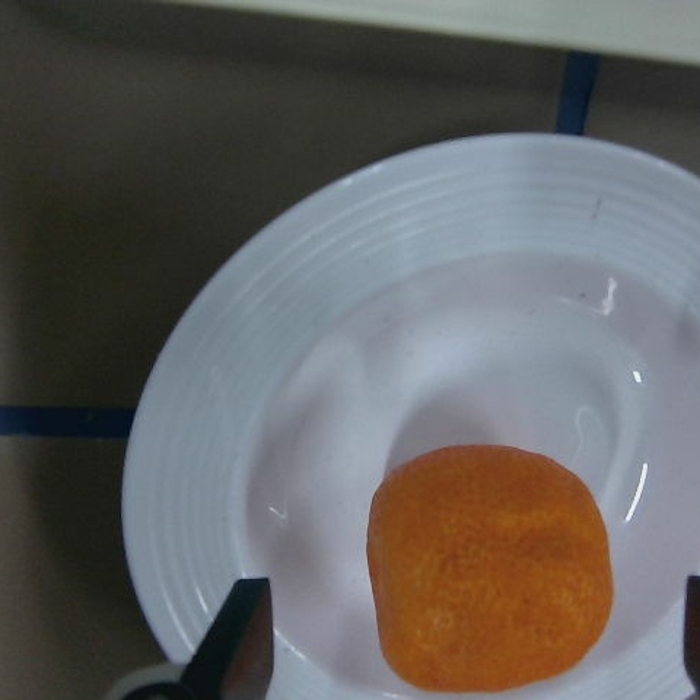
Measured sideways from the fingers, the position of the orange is 0.9 cm right.
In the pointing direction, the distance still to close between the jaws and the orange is 4.5 cm.
